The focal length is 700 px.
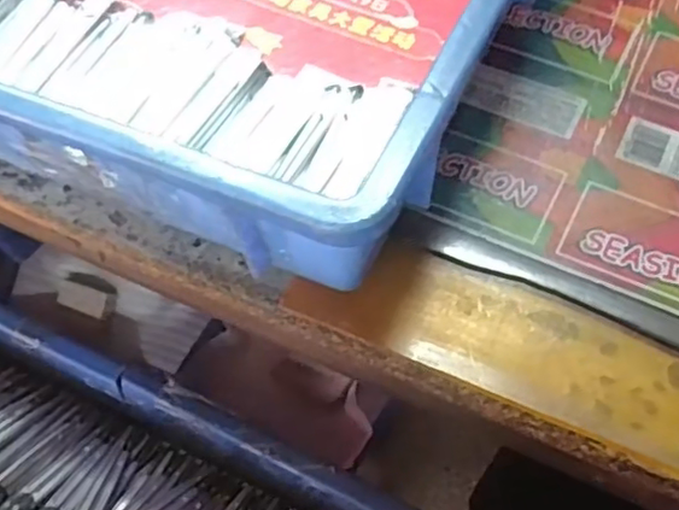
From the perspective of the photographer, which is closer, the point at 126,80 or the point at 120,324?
the point at 126,80

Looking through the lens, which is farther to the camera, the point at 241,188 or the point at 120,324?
the point at 120,324

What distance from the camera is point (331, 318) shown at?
31.3 centimetres

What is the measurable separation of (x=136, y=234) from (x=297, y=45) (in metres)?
0.139

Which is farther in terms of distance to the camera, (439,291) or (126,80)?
(126,80)

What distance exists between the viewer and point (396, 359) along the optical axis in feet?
0.998

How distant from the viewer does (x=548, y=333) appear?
0.302m

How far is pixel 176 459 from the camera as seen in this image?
0.428 meters

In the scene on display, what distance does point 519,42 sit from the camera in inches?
15.72

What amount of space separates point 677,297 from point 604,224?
4.8 cm

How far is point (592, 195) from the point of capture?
339 millimetres

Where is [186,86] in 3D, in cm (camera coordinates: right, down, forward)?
(-7.5, -8.1, 35.8)

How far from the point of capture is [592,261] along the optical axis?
319mm

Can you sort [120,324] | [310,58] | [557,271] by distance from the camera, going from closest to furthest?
[557,271] → [310,58] → [120,324]

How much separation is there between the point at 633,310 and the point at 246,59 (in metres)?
0.222

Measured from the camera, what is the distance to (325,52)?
1.294 ft

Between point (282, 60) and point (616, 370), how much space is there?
23.6 centimetres

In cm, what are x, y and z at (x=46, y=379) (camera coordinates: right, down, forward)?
(-19.6, 8.4, 46.7)

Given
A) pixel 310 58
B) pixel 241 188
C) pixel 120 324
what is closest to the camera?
pixel 241 188

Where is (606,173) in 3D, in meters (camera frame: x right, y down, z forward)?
(0.131, -0.039, 0.347)

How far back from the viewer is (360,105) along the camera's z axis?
34.1cm

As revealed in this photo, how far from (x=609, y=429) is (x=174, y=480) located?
25.8 centimetres

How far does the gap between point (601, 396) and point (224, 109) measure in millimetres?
222
